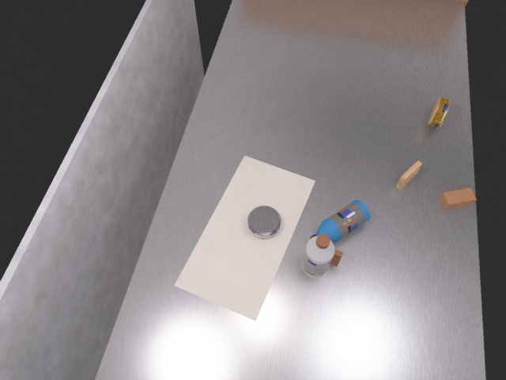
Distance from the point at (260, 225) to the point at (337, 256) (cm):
20.8
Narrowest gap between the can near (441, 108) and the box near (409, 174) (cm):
16.0
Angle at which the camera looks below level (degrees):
59
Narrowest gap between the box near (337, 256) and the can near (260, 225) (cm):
14.7
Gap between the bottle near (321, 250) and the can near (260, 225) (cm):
9.2
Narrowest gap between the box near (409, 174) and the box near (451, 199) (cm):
8.7
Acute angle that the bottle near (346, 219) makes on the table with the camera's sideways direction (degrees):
34
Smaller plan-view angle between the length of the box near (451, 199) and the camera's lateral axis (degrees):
10
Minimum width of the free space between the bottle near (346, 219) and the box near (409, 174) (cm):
14.3
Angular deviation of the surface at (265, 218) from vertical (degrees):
90
